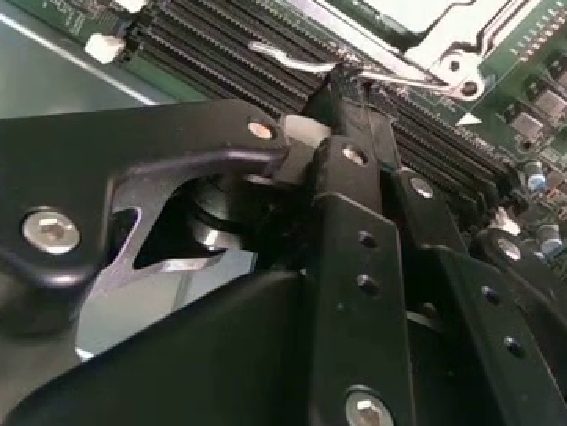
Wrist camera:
Q1. By what amount is the surface at <432, 76> deeper than the surface at <509, 414> in cm? No need to be exact. Say it as you would aloud.
A1. thirteen centimetres

Q2. By what amount is the surface at <548, 14> deeper than the surface at <362, 236> in cm? No need to be exact. Say it as you would aloud.
A2. nine centimetres

Q3. By what amount is the surface at <156, 203> deeper than the surface at <21, 253> in cm? No need to be exact. Say it as you would aloud.
A3. three centimetres

Q4. Where along the depth axis is the surface at <228, 170>, counting from the camera in cm? No need to be exact. Say it as you would aloud.
A4. ten centimetres

